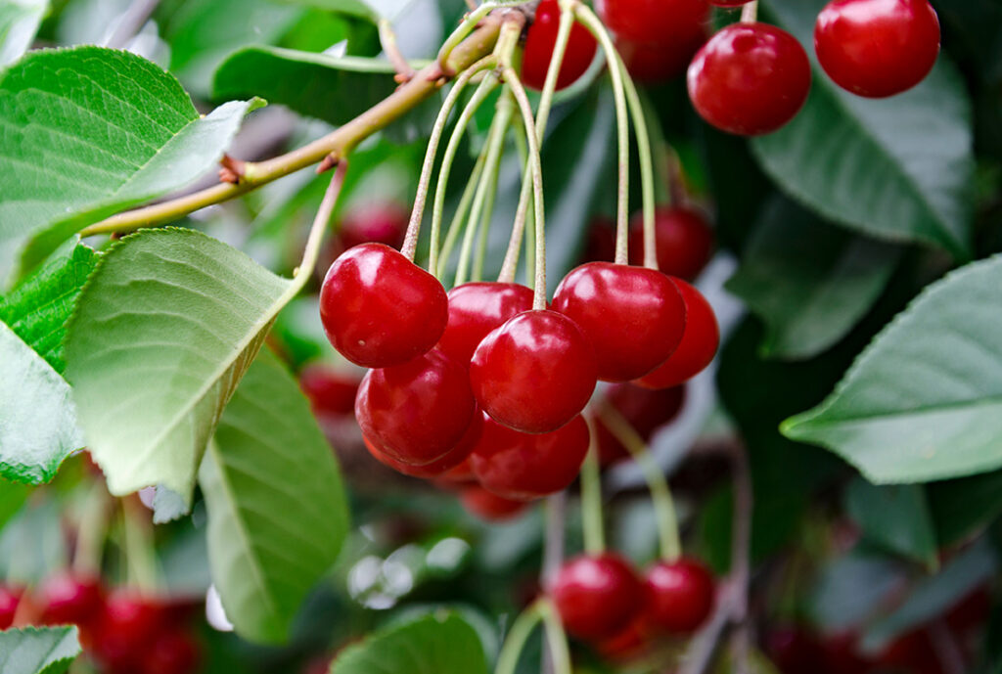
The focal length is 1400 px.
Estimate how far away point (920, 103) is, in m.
0.27
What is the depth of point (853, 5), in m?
0.21
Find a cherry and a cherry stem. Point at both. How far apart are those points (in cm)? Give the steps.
Cherry: pixel (623, 316), depth ≈ 19.1 cm
Cherry stem: pixel (620, 128), depth ≈ 20.5 cm
Offset across the image ≈ 2.8 cm
Depth offset = 20.5 - 19.1 = 1.4 cm
Total distance = √(offset across the image² + depth offset²) = √(2.8² + 1.4²) = 3.1 cm
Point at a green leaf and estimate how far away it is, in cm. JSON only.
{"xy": [269, 503], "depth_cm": 25.9}
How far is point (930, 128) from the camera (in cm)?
26.9
